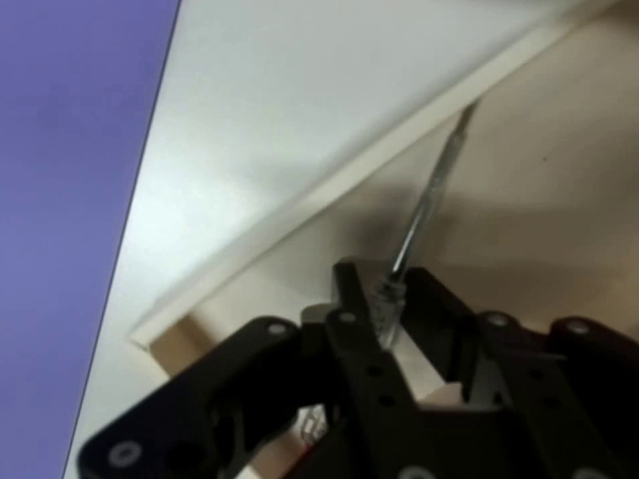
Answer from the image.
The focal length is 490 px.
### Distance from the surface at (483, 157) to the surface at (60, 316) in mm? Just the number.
162

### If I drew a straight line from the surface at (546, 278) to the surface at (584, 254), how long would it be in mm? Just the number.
14

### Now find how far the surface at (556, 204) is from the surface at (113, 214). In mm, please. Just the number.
150

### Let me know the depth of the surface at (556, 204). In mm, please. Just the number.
165

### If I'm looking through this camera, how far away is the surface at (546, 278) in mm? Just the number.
172

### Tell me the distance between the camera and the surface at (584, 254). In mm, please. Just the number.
169

